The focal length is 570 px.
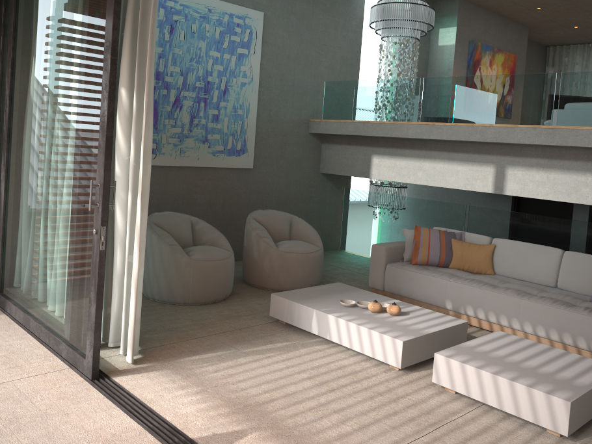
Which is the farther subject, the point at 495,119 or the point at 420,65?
the point at 420,65

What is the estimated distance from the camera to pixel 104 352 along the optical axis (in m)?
4.26

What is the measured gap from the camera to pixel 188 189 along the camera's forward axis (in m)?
6.98

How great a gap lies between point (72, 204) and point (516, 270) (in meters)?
4.26

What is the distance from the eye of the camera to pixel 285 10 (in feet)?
24.9

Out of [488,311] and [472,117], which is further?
[472,117]

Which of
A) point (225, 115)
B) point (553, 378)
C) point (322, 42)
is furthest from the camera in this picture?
point (322, 42)

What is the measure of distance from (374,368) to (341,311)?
62cm

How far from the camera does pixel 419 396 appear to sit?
3.89 metres

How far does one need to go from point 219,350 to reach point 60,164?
180 centimetres

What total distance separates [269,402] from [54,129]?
8.09ft

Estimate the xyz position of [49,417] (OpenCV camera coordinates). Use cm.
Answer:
(-137, 108, 332)

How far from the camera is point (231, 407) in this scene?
3.54 meters

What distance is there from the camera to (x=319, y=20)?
804 centimetres

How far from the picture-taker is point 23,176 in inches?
184

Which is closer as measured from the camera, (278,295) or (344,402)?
(344,402)

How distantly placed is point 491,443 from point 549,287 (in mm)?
2718

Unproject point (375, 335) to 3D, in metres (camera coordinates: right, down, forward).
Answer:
(0.59, 0.84, 4.37)

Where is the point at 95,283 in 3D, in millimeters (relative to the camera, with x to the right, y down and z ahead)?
(-1262, 386, 3689)

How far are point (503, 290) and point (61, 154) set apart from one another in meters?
3.92

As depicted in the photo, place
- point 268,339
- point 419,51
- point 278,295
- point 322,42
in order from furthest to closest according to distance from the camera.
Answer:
point 419,51 > point 322,42 > point 278,295 > point 268,339

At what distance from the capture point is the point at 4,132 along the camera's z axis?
4.96 m

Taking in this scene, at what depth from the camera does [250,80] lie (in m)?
7.32
